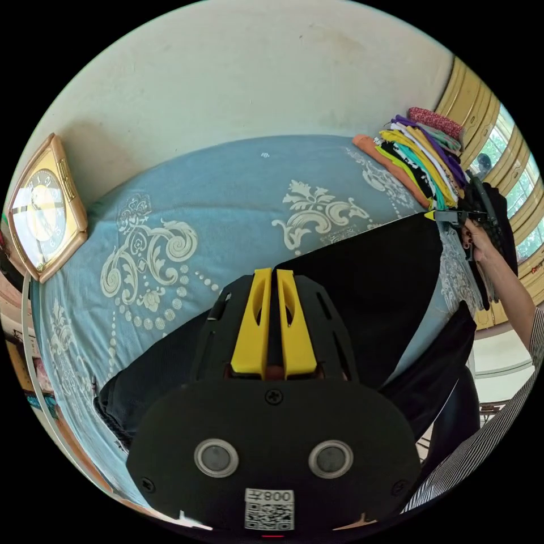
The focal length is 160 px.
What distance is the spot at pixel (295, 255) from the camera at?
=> about 321 mm
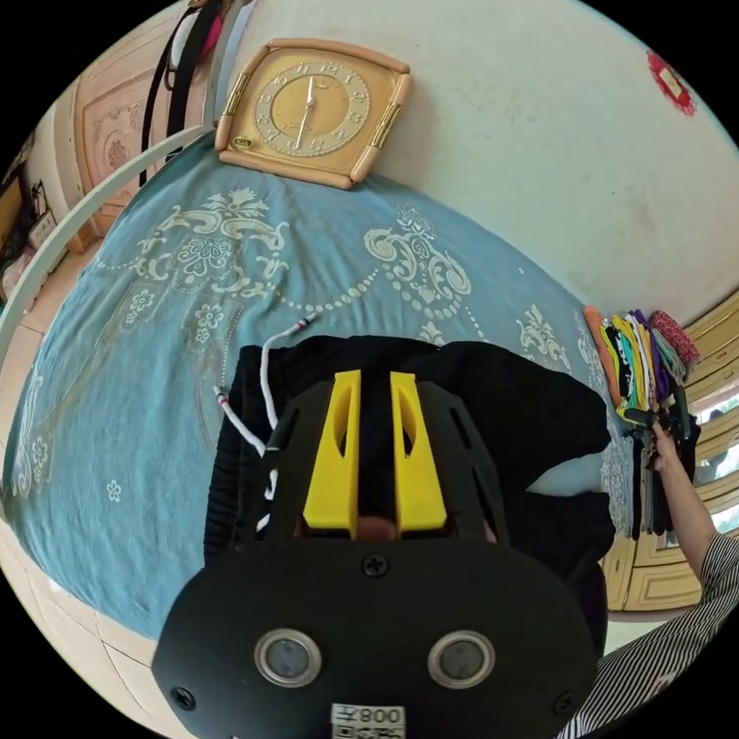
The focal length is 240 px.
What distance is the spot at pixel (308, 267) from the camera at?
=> about 396 mm
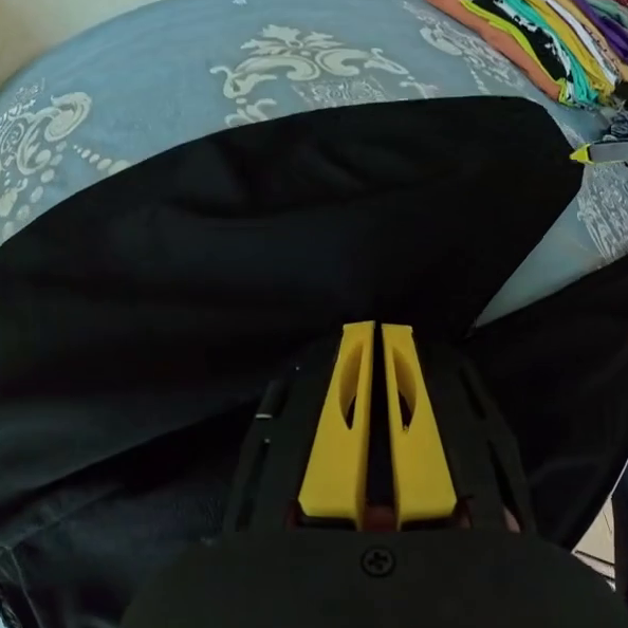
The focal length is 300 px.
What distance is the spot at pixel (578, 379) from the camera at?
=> about 225 mm
